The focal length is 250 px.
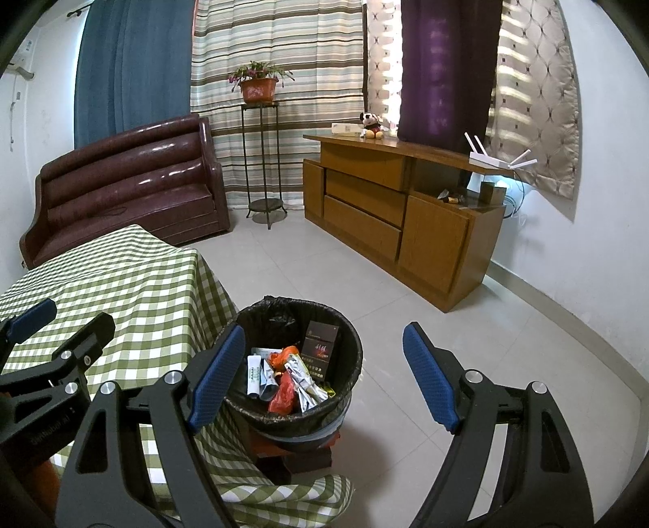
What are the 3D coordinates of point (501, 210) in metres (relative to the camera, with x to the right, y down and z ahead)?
(0.895, -0.259, 1.015)

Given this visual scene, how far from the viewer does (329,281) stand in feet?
4.32

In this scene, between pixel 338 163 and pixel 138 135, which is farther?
pixel 138 135

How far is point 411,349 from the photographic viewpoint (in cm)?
10.2

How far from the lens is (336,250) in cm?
158.8

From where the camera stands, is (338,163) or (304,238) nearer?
(338,163)

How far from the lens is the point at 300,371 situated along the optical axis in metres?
0.35

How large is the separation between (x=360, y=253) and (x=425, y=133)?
2.852 ft

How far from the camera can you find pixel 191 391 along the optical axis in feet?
0.21

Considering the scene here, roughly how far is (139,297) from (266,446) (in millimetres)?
350

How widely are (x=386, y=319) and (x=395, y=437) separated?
545 mm

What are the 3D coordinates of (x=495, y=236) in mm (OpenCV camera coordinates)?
(898, -130, 1088)

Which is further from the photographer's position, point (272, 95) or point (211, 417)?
point (272, 95)

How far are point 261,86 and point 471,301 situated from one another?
1.89m

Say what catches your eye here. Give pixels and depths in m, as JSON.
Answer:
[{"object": "trash bin", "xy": [349, 337], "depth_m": 0.358}]

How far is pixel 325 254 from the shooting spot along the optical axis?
1.55 meters

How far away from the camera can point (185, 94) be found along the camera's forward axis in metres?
1.67

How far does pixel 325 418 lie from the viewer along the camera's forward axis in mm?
274
